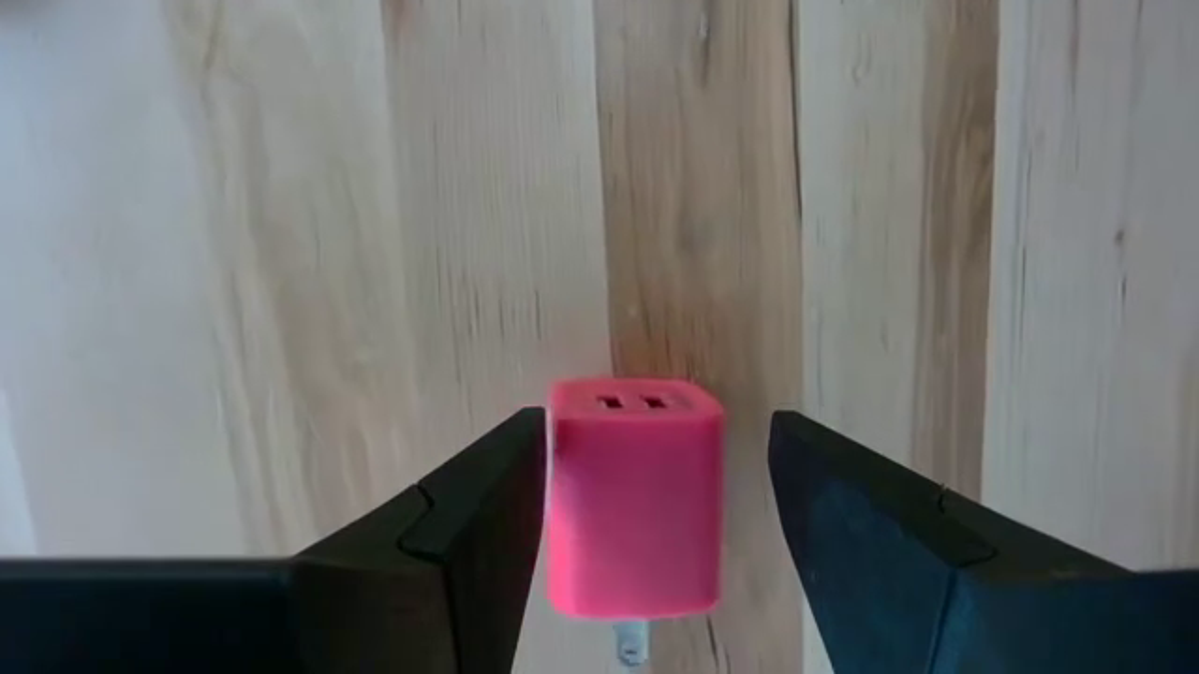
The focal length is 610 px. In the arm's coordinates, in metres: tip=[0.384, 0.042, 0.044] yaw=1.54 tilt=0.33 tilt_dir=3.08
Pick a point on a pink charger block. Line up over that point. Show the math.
Pink charger block: at (634, 497)
Spot straight below the gripper: (659, 447)
Offset right in the image ≈ -0.005 m
Offset up in the image ≈ -0.008 m
Image right, in the arm's axes = (cos(yaw), sin(yaw)) = (cos(1.54), sin(1.54)) = (0.031, 1.000)
Image up, in the arm's axes = (-sin(yaw), cos(yaw)) = (-1.000, 0.031)
Move = offset right × image right + offset up × image up = -0.005 × (0.031, 1.000) + (-0.008) × (-1.000, 0.031) = (0.008, -0.005) m
New position = tip + move = (0.384, 0.042) + (0.008, -0.005) = (0.392, 0.037) m
Distance to move = √(0.008² + (-0.005)²) = 0.009 m
Already lined up (within 0.02 m)? 0.009 < 0.02, so yes
